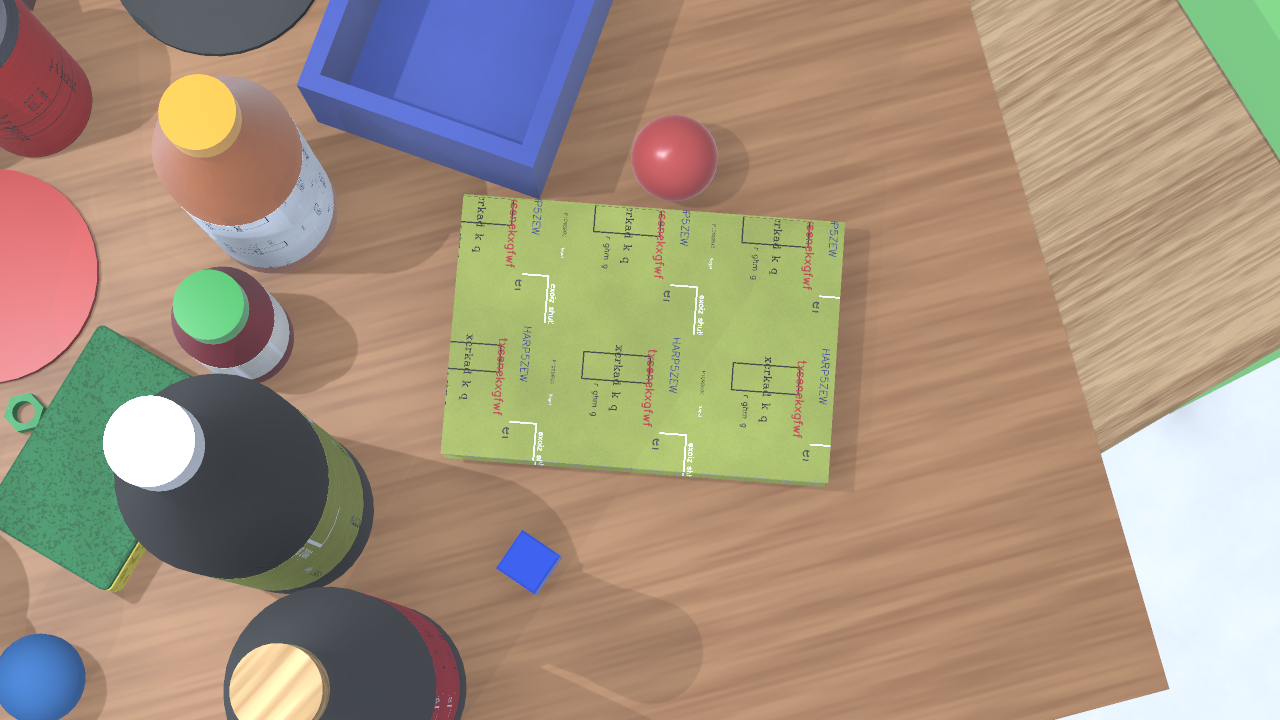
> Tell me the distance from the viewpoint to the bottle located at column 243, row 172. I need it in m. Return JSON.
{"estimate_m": 0.908}
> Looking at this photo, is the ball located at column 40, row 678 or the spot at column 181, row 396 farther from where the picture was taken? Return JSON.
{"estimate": "ball located at column 40, row 678"}
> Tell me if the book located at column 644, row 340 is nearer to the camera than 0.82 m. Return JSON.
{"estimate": false}
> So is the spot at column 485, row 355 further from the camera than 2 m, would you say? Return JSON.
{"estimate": false}
